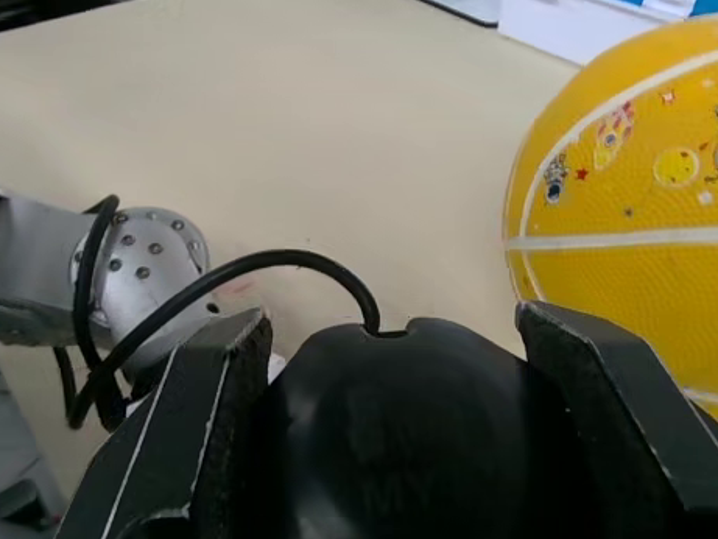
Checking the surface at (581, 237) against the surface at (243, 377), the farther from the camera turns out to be the surface at (581, 237).
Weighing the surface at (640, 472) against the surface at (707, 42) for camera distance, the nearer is the surface at (640, 472).
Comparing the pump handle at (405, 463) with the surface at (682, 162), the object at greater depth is the surface at (682, 162).
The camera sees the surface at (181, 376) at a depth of 72 mm.
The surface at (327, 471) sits 69 mm from the camera.
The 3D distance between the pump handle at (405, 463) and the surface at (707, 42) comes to 229 mm.
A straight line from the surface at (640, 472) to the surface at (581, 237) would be 185 mm long.
